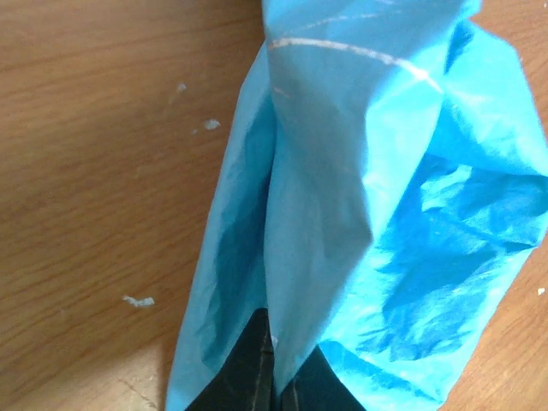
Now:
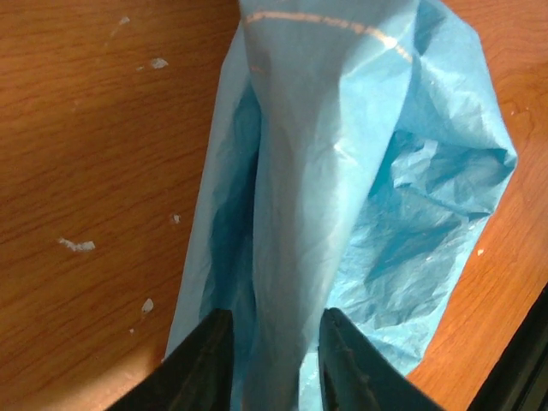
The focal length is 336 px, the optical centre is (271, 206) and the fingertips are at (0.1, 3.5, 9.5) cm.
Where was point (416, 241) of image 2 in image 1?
[444, 271]
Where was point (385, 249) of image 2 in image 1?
[409, 276]
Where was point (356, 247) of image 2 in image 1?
[378, 271]
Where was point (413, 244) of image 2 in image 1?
[441, 273]
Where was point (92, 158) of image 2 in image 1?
[151, 220]
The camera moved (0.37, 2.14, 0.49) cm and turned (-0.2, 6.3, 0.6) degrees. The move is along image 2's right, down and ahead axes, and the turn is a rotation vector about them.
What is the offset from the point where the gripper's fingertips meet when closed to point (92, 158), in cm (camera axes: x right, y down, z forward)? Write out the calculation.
Same point in image 1: (151, 220)
Lens distortion: small
Corrected for the turn = (151, 220) rotated by (0.2, -6.3, -0.6) degrees = (108, 221)
Shift in y = 221 − 158 = 63 px
Pixels from centre = 221 − 206 = 15 px
Depth = (focal length × move down − pixels from centre × move ahead) ÷ shift = (336 × 2.14 − 15 × 0.49) ÷ 63 = (719.04 − 7.35) ÷ 63 = 711.69 ÷ 63 = 11.3 cm
Right of the camera = (x − centre x) × depth ÷ focal length = (92 − 271) × 11.3 ÷ 336 = -6.0 cm
Down from the camera = (y − centre y) × depth ÷ focal length = (158 − 206) × 11.3 ÷ 336 = -1.6 cm
Offset = (right, down, depth) − fingertips = (-6.0, -1.6, 11.3) − (0.1, 3.5, 9.5) = (-6.1, -5.1, 1.8) cm
Would closing now pinch that exact spot? no
